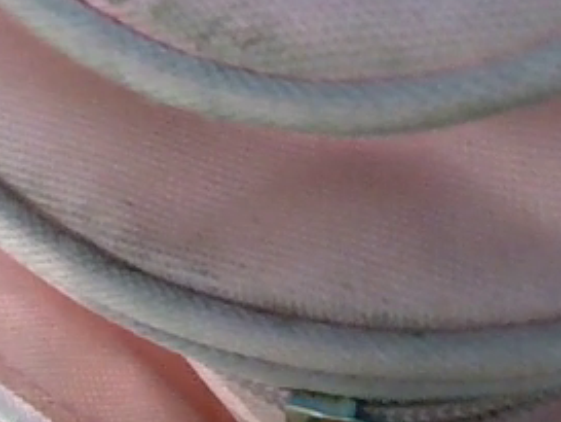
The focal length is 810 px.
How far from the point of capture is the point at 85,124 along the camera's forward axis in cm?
9.3

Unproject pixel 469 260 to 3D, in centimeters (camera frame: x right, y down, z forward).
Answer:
(2.1, 0.5, 8.7)

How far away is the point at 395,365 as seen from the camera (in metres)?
0.085

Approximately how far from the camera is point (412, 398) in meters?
0.090

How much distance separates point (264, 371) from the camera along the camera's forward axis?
9.2 centimetres

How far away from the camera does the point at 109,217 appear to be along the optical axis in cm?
9.2

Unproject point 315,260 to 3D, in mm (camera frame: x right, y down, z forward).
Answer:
(4, 5, 89)

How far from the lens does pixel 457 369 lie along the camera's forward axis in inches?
3.34

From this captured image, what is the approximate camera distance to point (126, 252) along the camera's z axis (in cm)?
9.2

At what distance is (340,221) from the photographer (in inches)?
3.50

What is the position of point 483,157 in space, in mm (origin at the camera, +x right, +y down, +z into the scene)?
(22, -6, 87)

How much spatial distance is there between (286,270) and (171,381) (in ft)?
0.122

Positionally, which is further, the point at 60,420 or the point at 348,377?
the point at 60,420

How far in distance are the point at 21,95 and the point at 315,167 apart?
0.113 feet

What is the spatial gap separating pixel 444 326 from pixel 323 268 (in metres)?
0.015

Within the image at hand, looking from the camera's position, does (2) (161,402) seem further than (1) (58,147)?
Yes

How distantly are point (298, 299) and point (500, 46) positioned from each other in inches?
1.33

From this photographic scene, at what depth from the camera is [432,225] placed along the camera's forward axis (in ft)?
0.288

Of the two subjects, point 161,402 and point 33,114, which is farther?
point 161,402
